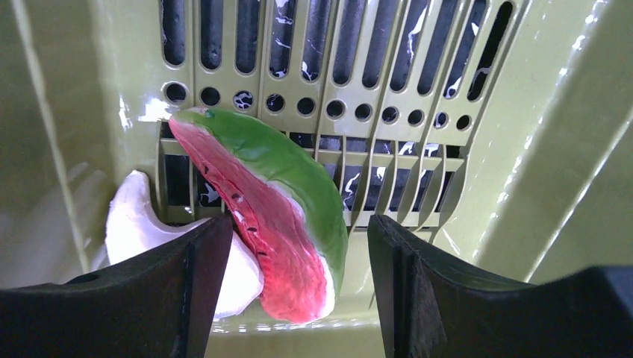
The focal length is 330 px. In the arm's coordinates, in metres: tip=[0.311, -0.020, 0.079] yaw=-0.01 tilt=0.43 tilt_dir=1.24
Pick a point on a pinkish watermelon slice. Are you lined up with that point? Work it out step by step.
Pinkish watermelon slice: pixel (275, 188)
Where the gripper would land: (298, 219)
Gap right in the picture ≈ -0.010 m
Gap up in the picture ≈ 0.019 m
Picture right, in the arm's axes = (cos(yaw), sin(yaw)) = (cos(-0.01), sin(-0.01)) = (1.000, -0.010)
Picture up, in the arm's axes = (-sin(yaw), cos(yaw)) = (0.010, 1.000)
Move = gap right × picture right + gap up × picture up = -0.010 × (1.000, -0.010) + 0.019 × (0.010, 1.000) = (-0.010, 0.019) m
Target = tip + move = (0.311, -0.020) + (-0.010, 0.019) = (0.301, -0.001) m
Distance to move = √((-0.010)² + 0.019²) = 0.021 m
Lined up (within 0.02 m)? 0.021 ≥ 0.02, so no
